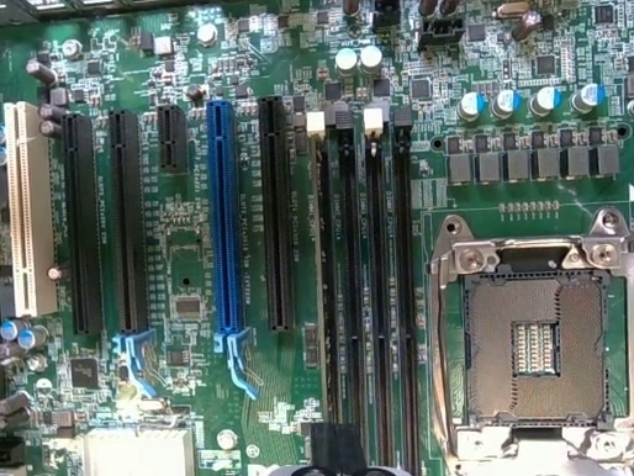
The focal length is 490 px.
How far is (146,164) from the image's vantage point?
0.20 m

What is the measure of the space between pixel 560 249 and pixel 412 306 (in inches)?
2.31

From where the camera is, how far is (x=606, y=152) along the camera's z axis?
17.8 centimetres

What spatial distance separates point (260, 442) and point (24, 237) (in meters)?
0.13

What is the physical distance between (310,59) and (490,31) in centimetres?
6.9

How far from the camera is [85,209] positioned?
0.20 metres

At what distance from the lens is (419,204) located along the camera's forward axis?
0.624 ft

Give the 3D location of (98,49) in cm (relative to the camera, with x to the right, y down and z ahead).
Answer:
(-9.2, -7.9, 20.1)

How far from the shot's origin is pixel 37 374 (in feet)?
0.67

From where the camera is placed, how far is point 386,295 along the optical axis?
0.19 meters

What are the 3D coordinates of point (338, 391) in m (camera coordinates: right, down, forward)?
(0.008, 0.061, 0.190)

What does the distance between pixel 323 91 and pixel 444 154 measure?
53 mm

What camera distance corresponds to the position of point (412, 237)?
190 millimetres

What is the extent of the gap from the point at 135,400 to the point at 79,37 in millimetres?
155

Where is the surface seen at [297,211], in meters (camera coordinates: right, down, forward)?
(-0.008, -0.010, 0.194)

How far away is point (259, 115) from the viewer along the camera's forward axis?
0.19 m

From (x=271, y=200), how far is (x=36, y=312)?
10.4 centimetres

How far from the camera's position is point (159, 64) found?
0.654 ft
